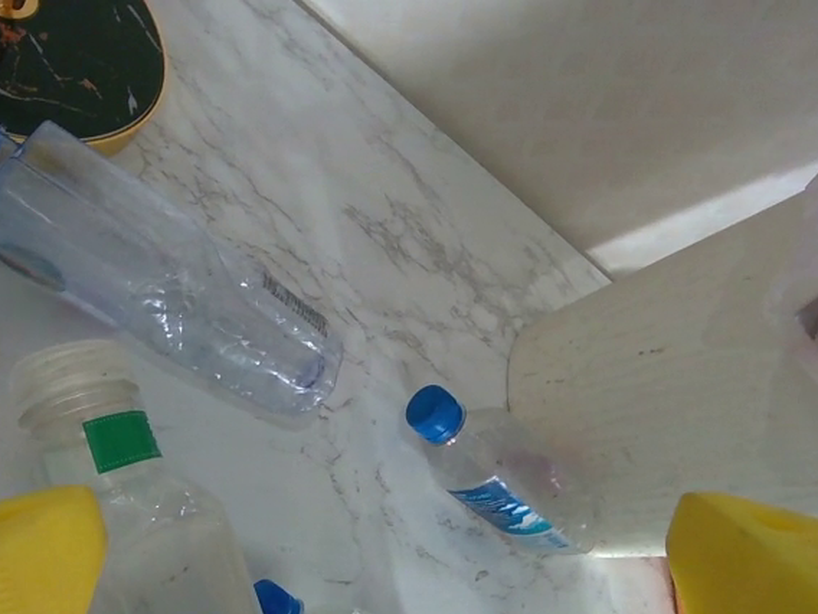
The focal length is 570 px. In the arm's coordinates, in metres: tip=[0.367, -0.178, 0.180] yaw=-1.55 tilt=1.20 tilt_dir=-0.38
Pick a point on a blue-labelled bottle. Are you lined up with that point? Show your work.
Blue-labelled bottle: pixel (488, 460)
Going straight down, the gripper lands at: (111, 572)
Offset right in the image ~ 0.205 m
Offset up in the image ~ 0.084 m
Image right, in the arm's axes = (cos(yaw), sin(yaw)) = (cos(-1.55), sin(-1.55)) = (0.021, -1.000)
Image up, in the arm's axes = (-sin(yaw), cos(yaw)) = (1.000, 0.021)
Move = offset right * image right + offset up * image up = 0.205 * (0.021, -1.000) + 0.084 * (1.000, 0.021) = (0.088, -0.203) m
Target = tip + move = (0.367, -0.178) + (0.088, -0.203) = (0.455, -0.381) m
Length of the move = sqrt(0.088**2 + (-0.203)**2) = 0.221 m
Lined up (within 0.02 m)? 0.221 >= 0.02, so no
